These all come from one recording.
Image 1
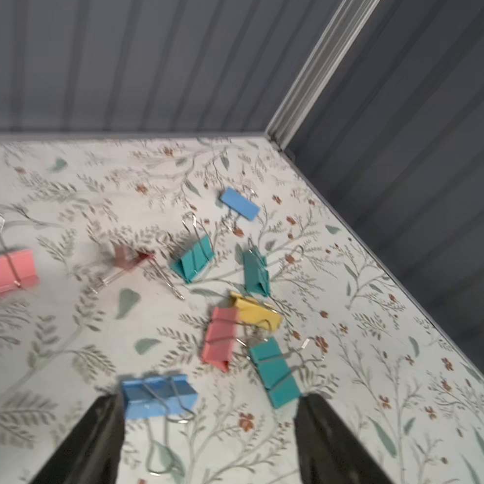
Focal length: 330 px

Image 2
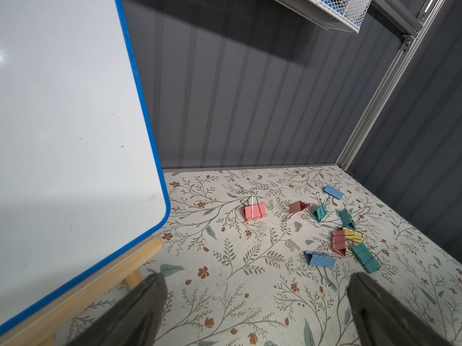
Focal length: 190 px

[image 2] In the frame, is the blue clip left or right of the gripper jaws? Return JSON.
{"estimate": "right"}

